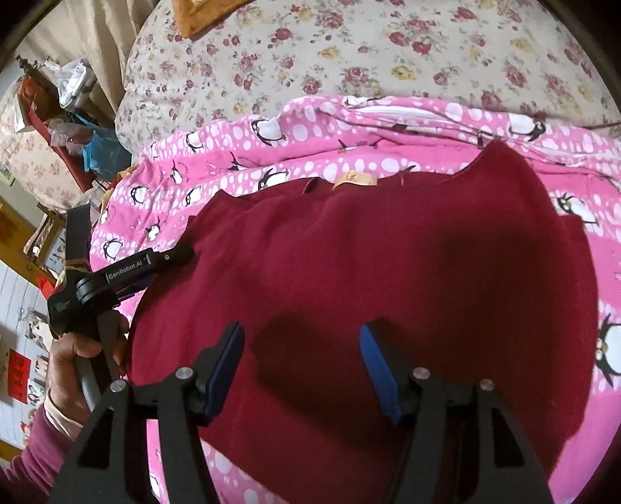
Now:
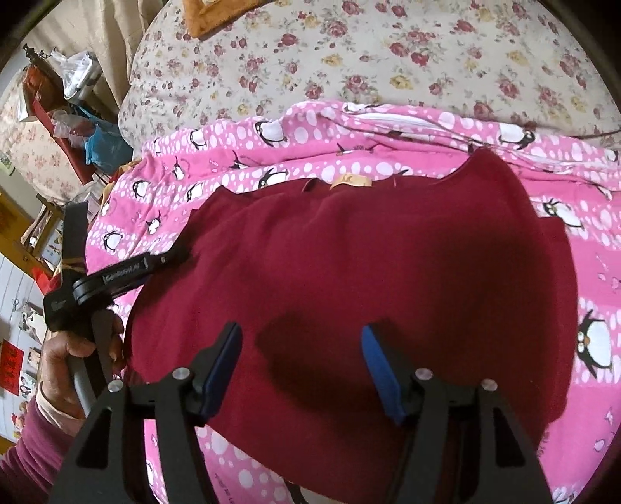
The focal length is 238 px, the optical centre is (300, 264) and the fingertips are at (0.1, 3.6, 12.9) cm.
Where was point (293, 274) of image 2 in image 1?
[295, 277]
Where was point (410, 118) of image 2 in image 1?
[415, 110]
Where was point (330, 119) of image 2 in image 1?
[329, 114]
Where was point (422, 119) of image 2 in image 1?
[428, 111]
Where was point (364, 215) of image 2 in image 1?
[368, 215]
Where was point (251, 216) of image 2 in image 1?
[251, 219]
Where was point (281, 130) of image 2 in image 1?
[279, 128]
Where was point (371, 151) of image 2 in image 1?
[375, 147]
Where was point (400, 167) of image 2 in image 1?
[407, 163]
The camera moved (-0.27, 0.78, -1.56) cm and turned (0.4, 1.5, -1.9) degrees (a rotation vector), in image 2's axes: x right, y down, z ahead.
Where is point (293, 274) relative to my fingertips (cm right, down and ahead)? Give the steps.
Same point in image 1: (295, 277)
Lens distortion: small
Without the rotation = (295, 277) rotated by (-0.4, -1.5, 1.9) degrees = (288, 278)
Disparity in x = 288 - 293 = -5 px, too small to triangulate
Depth ~ 17.3 cm
Right of the camera = (x - centre x) * depth / focal length = (293 - 300) * 17.3 / 238 = -0.5 cm
Down from the camera = (y - centre y) * depth / focal length = (274 - 264) * 17.3 / 238 = 0.7 cm
Offset = (right, down, depth) - fingertips = (-0.5, 0.7, 17.3) - (0.1, 3.6, 12.9) = (-0.6, -2.9, 4.4) cm
Would the fingertips close on that exact spot? no
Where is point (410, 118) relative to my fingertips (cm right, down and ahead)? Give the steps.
Same point in image 1: (415, 110)
Lens distortion: too large to triangulate
Depth ~ 20.0 cm
Right of the camera ~ 11.9 cm
Down from the camera ~ -15.7 cm
Offset = (right, down, depth) - fingertips = (11.9, -15.7, 20.0) - (0.1, 3.6, 12.9) = (11.8, -19.3, 7.1) cm
Would the fingertips close on that exact spot? no
